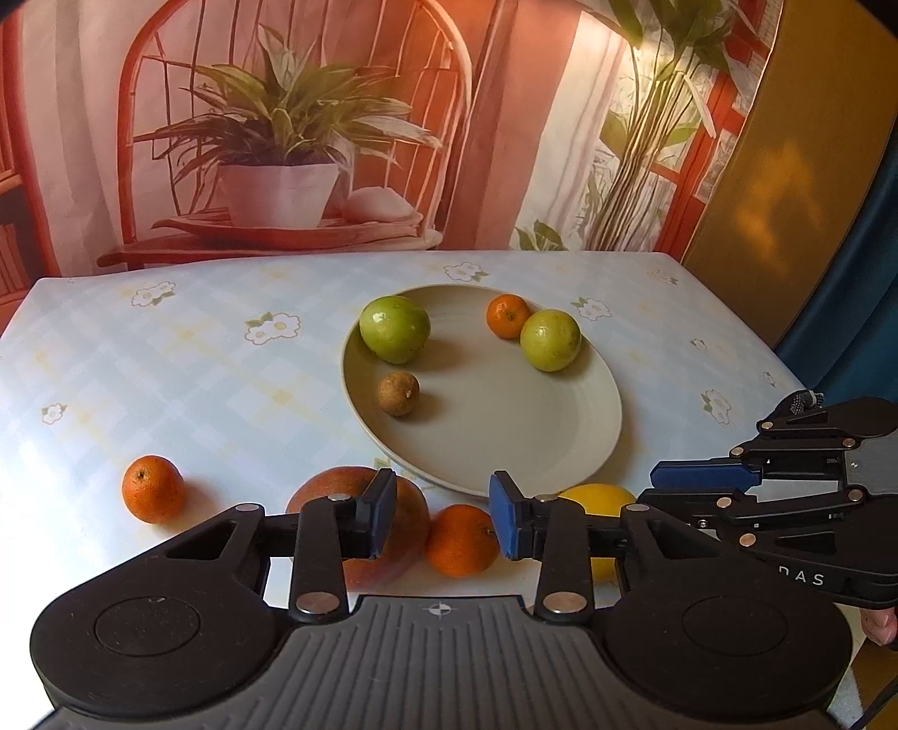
(1) In terms of the image's left and right, which way does the light blue flowered cloth located at 197,365 go to reach the small brown fruit located at 399,395?
Solution: right
(2) If the robot picked up the light blue flowered cloth located at 197,365, would it need to carry it left or right to reach the beige plate located at 505,444?
Solution: right
(3) Given that the light blue flowered cloth located at 197,365 won't move, must the red-brown fruit located at 413,523 go left or right to reach it?
Solution: left
(4) In relation to the orange tangerine located at 462,541, is the light blue flowered cloth located at 197,365 right or left in the image?
Solution: left
(5) In the image, is the red-brown fruit located at 413,523 up or down from the light blue flowered cloth located at 197,365?
Solution: down
(6) To get to the small brown fruit located at 399,395, what vertical direction in the photo does the orange tangerine located at 462,541 need to move in?
Solution: up
(7) Moving the light blue flowered cloth located at 197,365 so it sits at the red-brown fruit located at 413,523: farther from the camera, or closer to the camera?
Solution: closer
(8) Considering only the image's vertical axis, to reach the small tangerine located at 507,316, which way does the orange tangerine located at 462,541 need to move?
Solution: up
